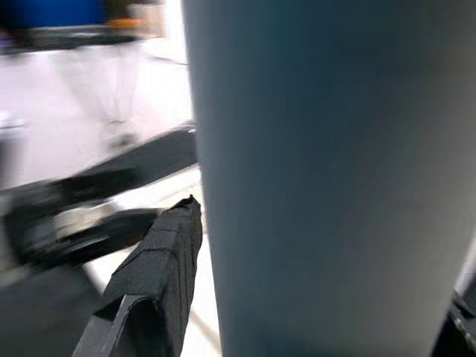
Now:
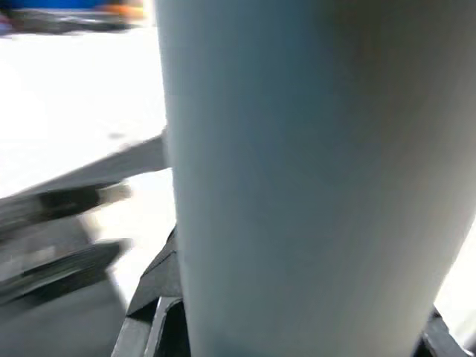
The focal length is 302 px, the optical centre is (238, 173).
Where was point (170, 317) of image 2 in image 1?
on the gripper
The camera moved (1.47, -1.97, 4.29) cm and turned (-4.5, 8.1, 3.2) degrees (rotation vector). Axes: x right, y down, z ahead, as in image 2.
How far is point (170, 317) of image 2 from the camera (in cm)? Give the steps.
Match in image 1: it moves with the camera, so can't triangulate
Estimated depth: about 6.2 cm
